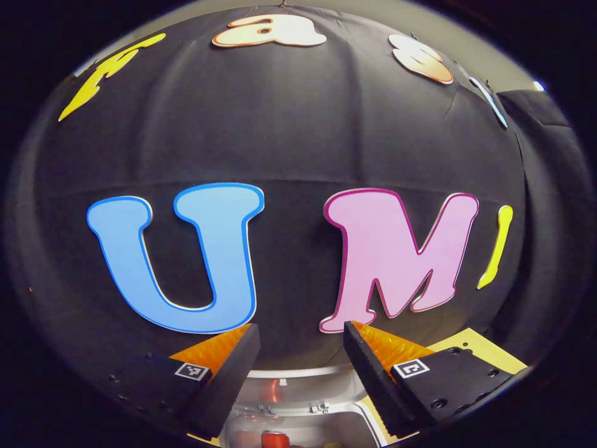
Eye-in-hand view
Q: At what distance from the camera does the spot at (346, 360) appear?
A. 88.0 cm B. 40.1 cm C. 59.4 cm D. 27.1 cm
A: B
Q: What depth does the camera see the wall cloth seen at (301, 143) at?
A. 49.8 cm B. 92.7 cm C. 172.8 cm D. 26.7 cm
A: D
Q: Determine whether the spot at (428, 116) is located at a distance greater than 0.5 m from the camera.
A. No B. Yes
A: A
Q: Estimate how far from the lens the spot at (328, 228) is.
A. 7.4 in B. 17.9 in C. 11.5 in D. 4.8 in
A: C
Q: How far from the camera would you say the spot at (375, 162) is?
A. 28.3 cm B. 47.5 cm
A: A
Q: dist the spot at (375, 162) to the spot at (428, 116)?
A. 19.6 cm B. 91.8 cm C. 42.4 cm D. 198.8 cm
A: A
